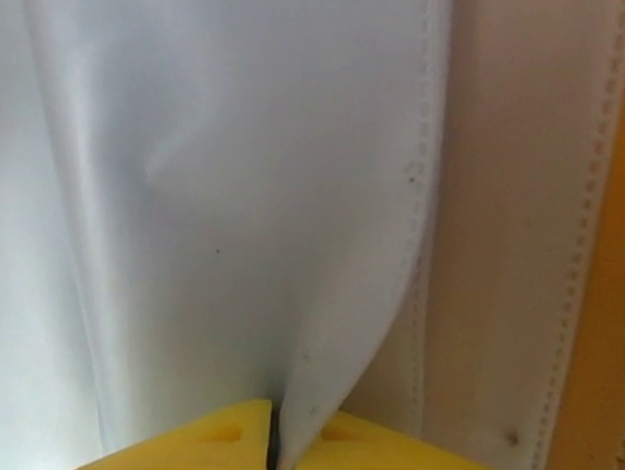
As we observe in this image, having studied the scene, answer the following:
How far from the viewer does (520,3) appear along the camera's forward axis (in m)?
0.059

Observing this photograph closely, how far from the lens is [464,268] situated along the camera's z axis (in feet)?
0.232

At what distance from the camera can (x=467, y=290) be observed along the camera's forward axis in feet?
0.234

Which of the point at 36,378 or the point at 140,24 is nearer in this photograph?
the point at 140,24

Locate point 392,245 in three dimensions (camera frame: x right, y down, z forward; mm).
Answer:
(9, 1, 69)

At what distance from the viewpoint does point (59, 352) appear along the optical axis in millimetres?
92

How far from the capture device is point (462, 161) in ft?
0.218

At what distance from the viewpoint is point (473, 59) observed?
62 mm

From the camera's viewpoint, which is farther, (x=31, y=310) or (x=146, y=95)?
(x=31, y=310)

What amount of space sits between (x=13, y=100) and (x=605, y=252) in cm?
7.5

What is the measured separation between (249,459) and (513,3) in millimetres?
56

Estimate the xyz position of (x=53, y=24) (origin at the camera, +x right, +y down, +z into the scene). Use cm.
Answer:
(-3.1, -2.5, 6.9)

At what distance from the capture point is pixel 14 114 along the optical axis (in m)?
0.078

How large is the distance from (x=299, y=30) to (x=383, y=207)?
0.021 meters

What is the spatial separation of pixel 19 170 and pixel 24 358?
0.104 ft

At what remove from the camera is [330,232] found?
0.071 metres

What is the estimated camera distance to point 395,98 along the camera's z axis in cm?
6.2

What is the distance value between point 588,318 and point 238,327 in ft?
0.136

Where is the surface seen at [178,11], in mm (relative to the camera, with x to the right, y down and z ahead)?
(-15, -24, 64)
